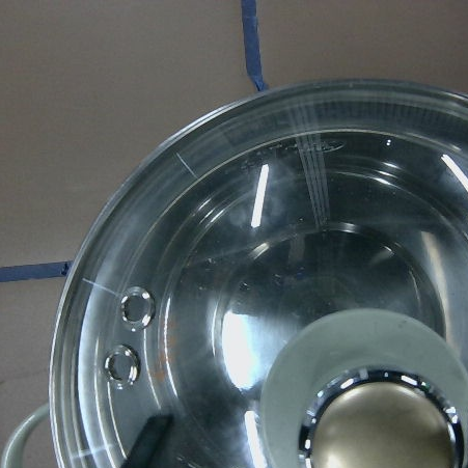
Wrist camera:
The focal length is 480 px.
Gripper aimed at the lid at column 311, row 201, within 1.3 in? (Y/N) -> N
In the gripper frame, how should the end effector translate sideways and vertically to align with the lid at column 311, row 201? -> Right: 0.4 cm, then up: 7.2 cm.
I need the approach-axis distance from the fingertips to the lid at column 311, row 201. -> Approx. 11.3 cm.
